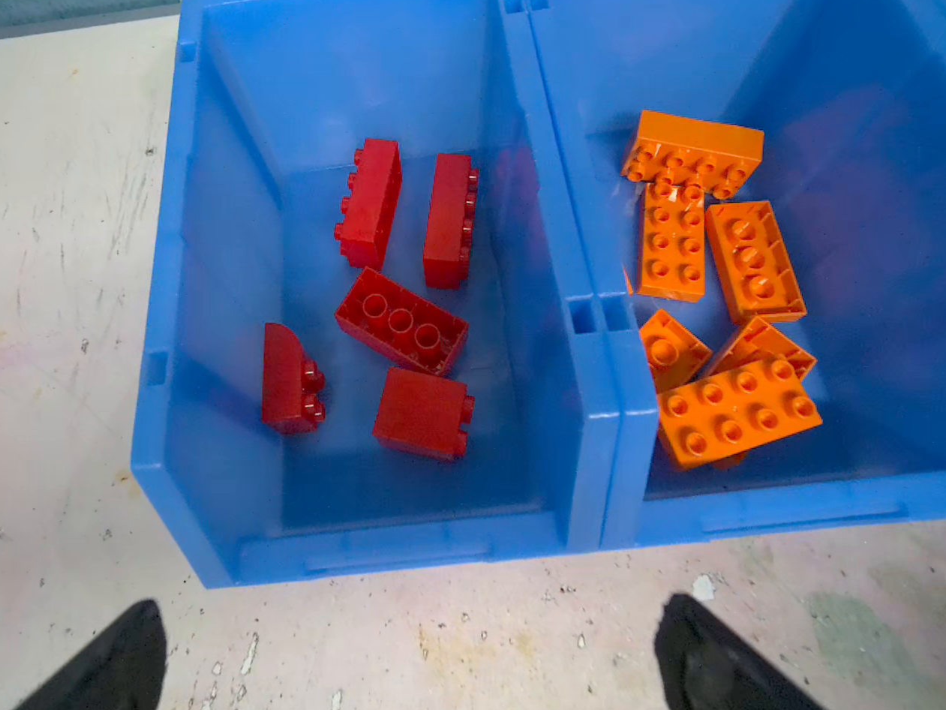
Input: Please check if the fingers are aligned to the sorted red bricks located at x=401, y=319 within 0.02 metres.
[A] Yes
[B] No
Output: B
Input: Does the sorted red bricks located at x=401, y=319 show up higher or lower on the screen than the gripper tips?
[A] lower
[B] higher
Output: B
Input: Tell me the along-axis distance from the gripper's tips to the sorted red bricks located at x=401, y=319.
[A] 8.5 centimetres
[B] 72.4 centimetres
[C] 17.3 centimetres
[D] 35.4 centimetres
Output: C
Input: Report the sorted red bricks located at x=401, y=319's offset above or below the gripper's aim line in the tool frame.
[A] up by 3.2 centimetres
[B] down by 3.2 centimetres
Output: B
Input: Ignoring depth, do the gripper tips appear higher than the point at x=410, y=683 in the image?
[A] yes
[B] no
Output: A
